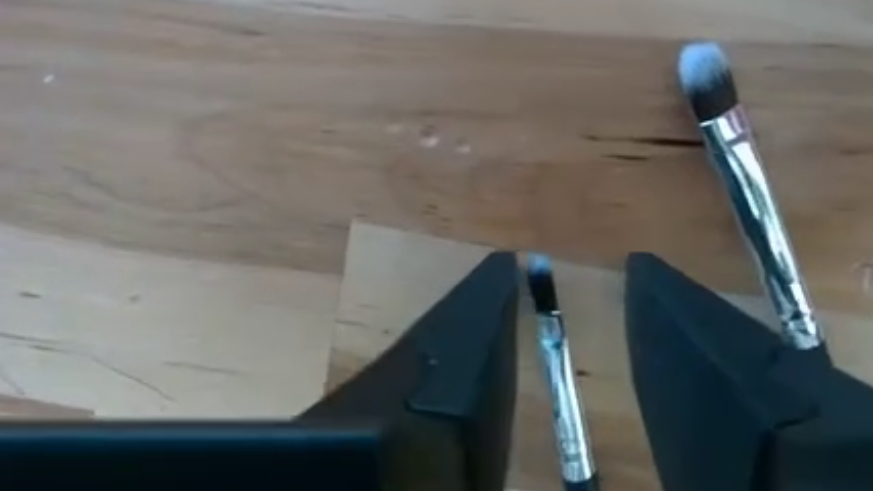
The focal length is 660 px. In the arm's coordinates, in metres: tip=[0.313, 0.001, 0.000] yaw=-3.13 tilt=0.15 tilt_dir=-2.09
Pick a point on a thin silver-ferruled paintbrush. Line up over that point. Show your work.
Thin silver-ferruled paintbrush: at (557, 377)
Going straight down, the gripper lands at: (568, 282)
Gap right in the picture ≈ -0.001 m
Gap up in the picture ≈ -0.016 m
Picture right, in the arm's axes = (cos(yaw), sin(yaw)) = (cos(-3.13), sin(-3.13)) = (-1.000, -0.012)
Picture up, in the arm's axes = (-sin(yaw), cos(yaw)) = (0.012, -1.000)
Move = gap right × picture right + gap up × picture up = -0.001 × (-1.000, -0.012) + (-0.016) × (0.012, -1.000) = (0.001, 0.016) m
Target = tip + move = (0.313, 0.001) + (0.001, 0.016) = (0.314, 0.017) m
Distance to move = √(0.001² + 0.016²) = 0.016 m
Lined up before moving (within 0.02 m)? 0.016 < 0.02, so yes
